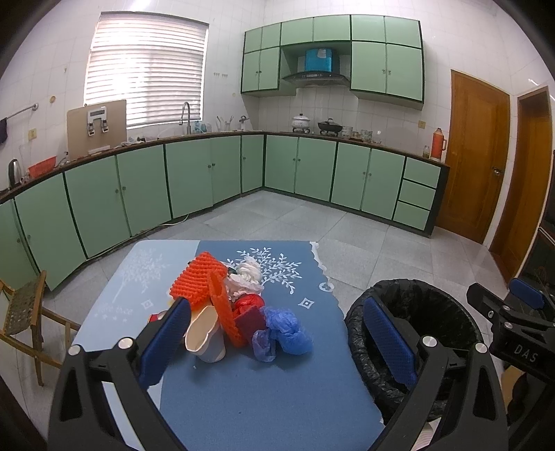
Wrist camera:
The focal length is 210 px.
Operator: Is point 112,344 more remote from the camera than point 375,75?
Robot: no
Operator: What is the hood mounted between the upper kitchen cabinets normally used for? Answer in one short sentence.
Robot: It is used to draw away smoke, steam and smells from cooking.
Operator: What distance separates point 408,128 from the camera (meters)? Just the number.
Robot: 1.90
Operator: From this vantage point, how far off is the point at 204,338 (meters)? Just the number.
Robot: 0.26
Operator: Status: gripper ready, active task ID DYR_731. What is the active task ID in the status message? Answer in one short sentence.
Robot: The active task ID is DYR_731.
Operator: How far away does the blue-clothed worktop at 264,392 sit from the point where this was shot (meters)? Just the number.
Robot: 0.25
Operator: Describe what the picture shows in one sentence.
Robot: Black robot grippers are positioned over a blue-topped table with a pile of colourful items, beside a round black container, in a kitchen with green cabinets.
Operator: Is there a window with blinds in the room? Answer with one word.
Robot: Yes
